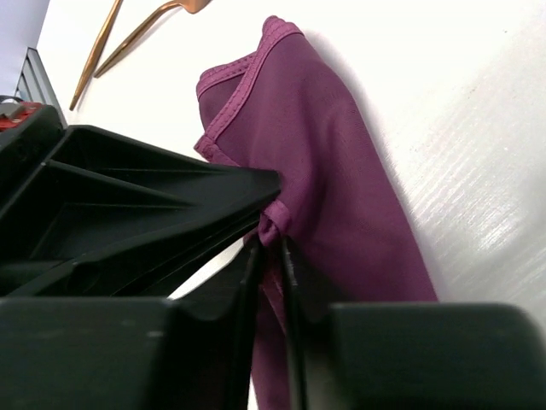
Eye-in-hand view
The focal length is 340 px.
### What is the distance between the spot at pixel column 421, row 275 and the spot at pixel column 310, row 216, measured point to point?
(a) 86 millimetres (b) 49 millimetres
b

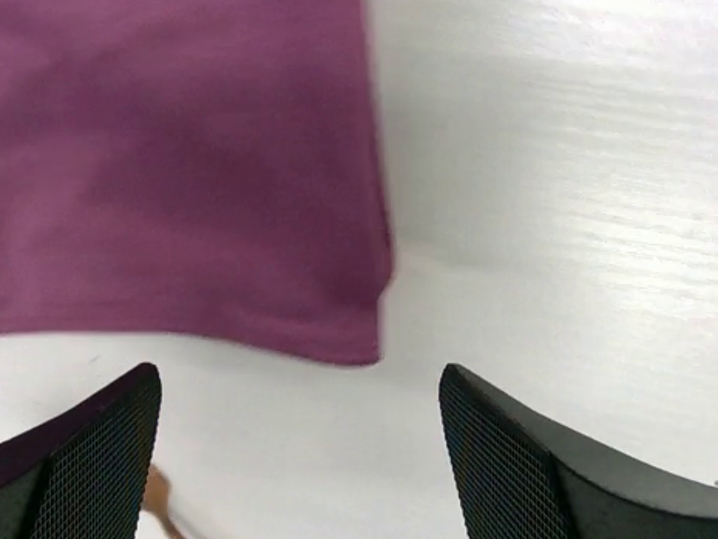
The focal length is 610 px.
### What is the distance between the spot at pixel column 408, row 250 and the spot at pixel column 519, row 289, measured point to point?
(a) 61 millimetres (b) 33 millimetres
b

